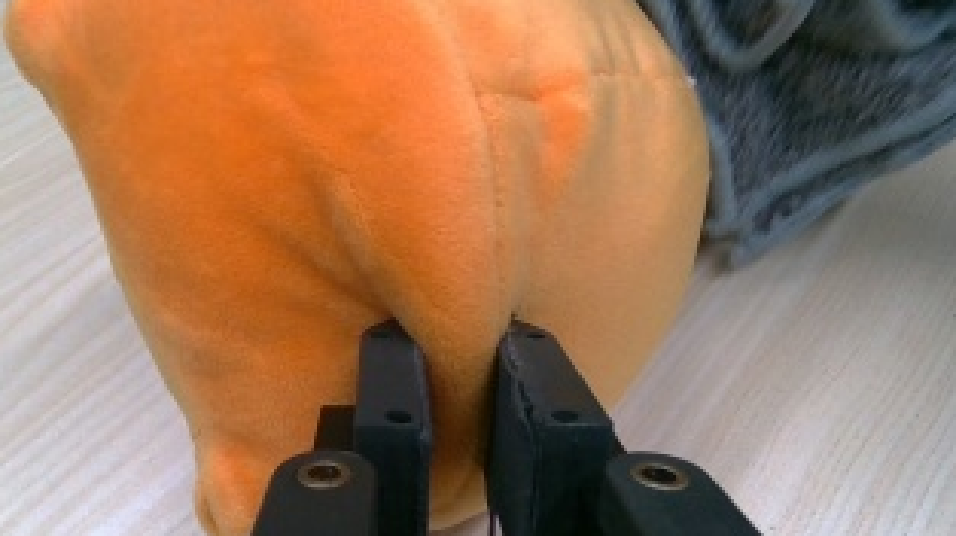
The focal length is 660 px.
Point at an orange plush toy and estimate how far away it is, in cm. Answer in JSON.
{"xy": [379, 147], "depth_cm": 9.7}
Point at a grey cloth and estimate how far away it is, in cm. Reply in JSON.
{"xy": [850, 65], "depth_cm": 16.0}
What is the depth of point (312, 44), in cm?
8.6
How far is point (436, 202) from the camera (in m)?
0.098
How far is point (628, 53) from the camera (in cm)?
10.8
